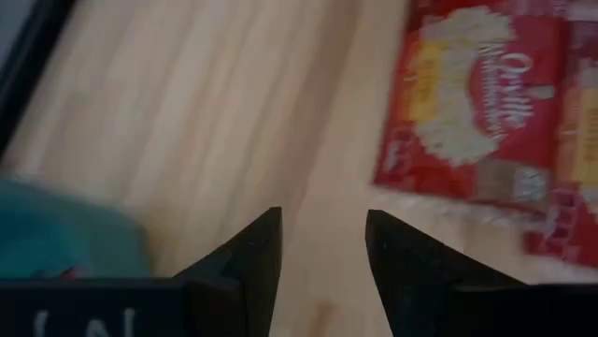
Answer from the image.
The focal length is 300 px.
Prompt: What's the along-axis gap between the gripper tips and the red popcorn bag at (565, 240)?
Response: 6.0 cm

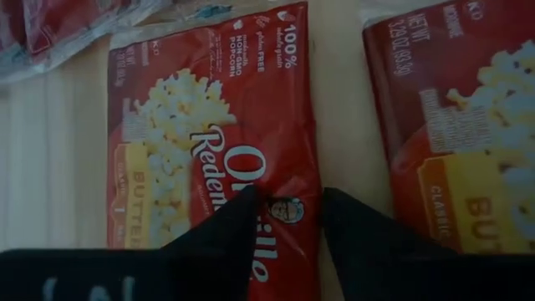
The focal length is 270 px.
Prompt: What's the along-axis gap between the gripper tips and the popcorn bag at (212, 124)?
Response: 1.1 cm

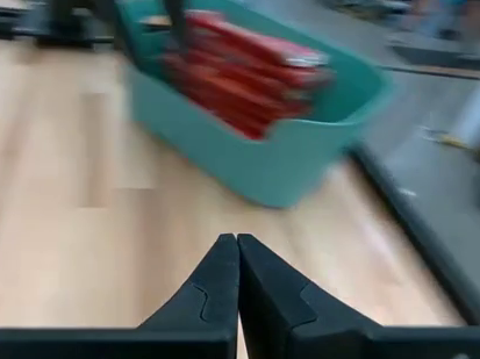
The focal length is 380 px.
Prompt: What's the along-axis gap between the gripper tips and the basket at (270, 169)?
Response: 22.7 cm

